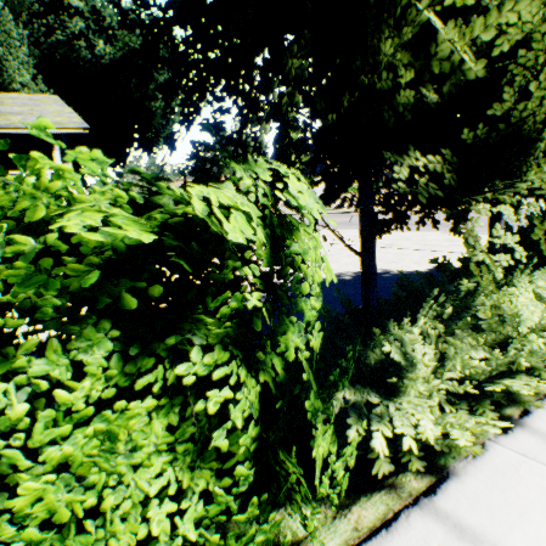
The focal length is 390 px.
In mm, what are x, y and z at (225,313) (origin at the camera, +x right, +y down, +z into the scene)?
(-211, 180, 1777)

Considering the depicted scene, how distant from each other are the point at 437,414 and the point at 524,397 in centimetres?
109

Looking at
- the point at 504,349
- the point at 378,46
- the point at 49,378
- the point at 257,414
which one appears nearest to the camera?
the point at 49,378

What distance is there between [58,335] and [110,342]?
142 cm

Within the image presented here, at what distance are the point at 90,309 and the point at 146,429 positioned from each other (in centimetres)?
62

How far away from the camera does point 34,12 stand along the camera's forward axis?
22986mm

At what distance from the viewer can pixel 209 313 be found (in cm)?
189

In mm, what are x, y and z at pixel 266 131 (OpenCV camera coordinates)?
(-28, -744, 2032)

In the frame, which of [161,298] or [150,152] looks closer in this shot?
[161,298]

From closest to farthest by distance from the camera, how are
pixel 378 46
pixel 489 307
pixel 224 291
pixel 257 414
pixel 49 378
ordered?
pixel 49 378, pixel 257 414, pixel 378 46, pixel 224 291, pixel 489 307

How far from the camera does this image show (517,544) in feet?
6.91

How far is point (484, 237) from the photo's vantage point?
12.3 meters

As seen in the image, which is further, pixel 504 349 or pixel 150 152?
pixel 150 152

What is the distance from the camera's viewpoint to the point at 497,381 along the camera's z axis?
132 inches

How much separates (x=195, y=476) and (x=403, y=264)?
29.4 ft

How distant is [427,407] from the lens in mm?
2945

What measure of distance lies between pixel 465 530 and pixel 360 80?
2.68 m

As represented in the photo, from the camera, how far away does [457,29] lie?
2.49 m

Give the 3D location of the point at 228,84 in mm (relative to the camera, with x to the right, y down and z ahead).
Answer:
(-287, -1224, 2508)

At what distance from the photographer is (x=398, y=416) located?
2750 millimetres

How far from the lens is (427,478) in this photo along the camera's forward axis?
264cm

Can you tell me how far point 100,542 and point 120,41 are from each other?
2537 cm

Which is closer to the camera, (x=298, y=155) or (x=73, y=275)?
(x=73, y=275)
